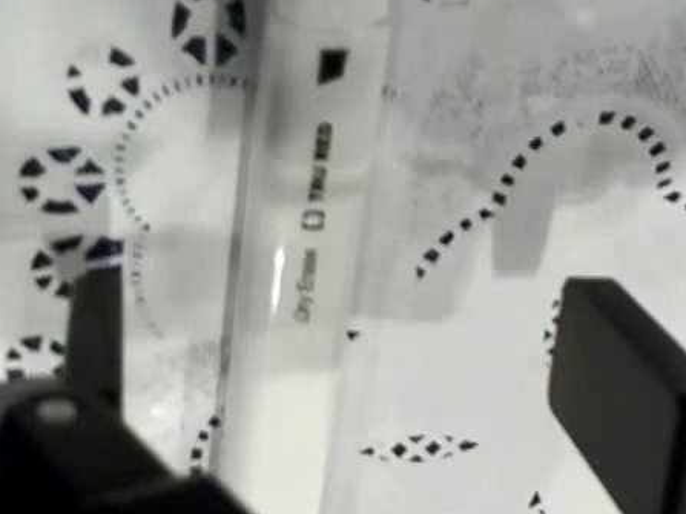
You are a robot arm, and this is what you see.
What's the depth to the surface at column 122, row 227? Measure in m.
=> around 0.171 m
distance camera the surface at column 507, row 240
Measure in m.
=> around 0.189 m
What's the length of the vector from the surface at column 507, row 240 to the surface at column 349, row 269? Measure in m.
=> around 0.028 m
